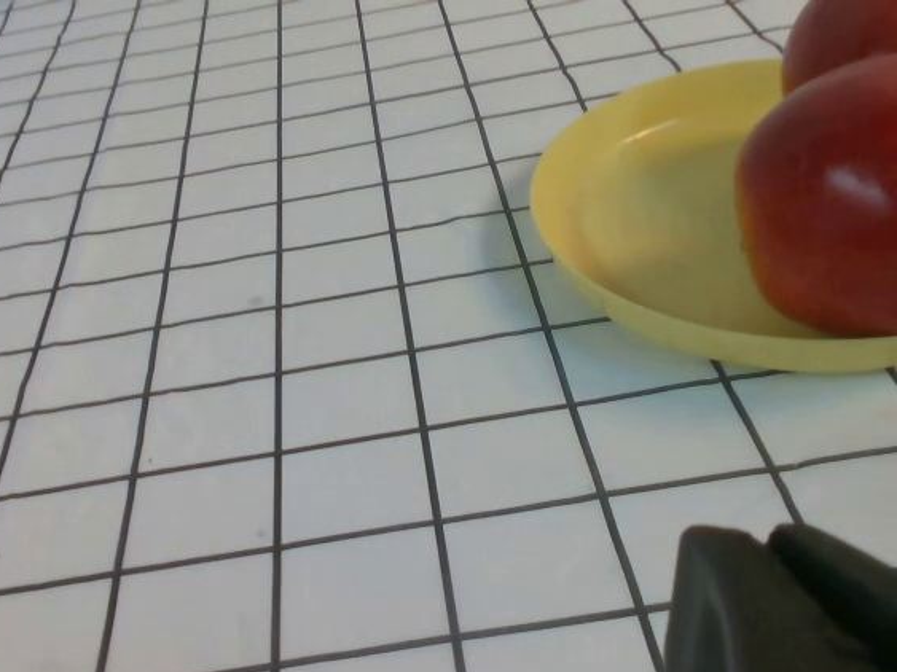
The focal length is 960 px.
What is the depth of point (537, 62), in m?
0.50
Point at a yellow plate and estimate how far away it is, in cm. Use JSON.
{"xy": [633, 187], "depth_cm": 39.2}
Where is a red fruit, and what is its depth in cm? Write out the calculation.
Location: (818, 166)
Opposite edges: (816, 80), (816, 327)
Apparent size = 327 − 80 = 247 px
True size ≈ 7.2 cm
Depth = focal length × true size ÷ apparent size = 960 × 7.2 ÷ 247 = 28.0 cm
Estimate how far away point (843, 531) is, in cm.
26.2
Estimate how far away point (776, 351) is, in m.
0.29
